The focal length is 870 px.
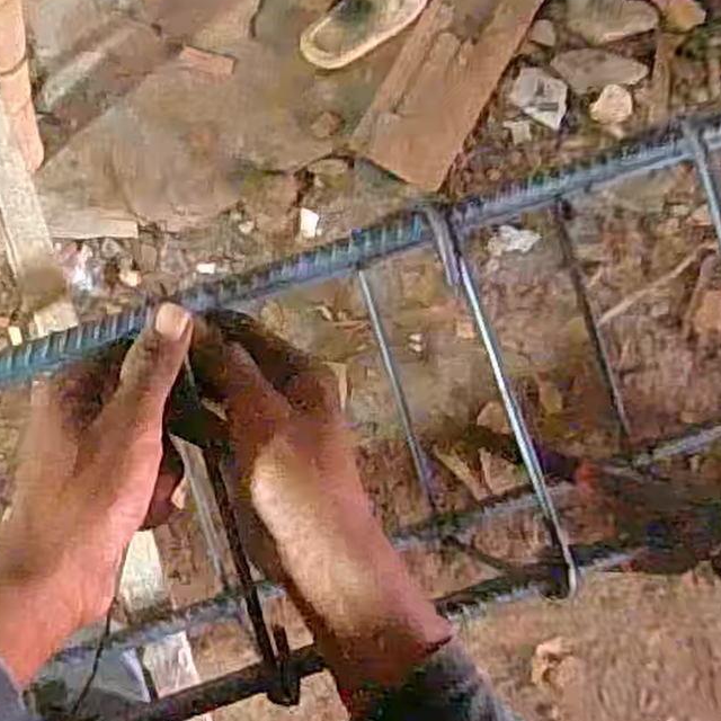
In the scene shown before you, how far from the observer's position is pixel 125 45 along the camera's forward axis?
4.491 feet

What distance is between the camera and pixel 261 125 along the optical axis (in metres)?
1.417

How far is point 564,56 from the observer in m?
1.574

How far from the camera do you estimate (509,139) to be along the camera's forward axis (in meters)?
1.509

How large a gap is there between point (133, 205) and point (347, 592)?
3.456 ft

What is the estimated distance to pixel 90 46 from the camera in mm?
1352

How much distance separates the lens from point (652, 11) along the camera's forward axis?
1586 millimetres

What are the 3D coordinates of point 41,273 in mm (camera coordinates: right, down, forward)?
(-210, -57, 541)

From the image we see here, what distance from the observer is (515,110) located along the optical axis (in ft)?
4.973

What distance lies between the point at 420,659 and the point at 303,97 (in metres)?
1.191

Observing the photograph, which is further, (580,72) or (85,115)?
(580,72)

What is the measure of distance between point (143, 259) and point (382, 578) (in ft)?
3.396

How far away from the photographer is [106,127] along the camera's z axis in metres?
1.303

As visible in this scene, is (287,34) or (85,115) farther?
(287,34)

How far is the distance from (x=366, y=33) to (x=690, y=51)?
0.566 m

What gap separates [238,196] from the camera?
1383 mm

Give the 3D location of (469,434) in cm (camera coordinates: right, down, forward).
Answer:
(16.0, 11.6, 144.7)

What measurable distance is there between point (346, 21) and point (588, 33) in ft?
1.436

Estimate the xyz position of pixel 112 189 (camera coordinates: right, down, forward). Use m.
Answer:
(-0.393, -0.269, 1.314)

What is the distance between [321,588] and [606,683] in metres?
1.212
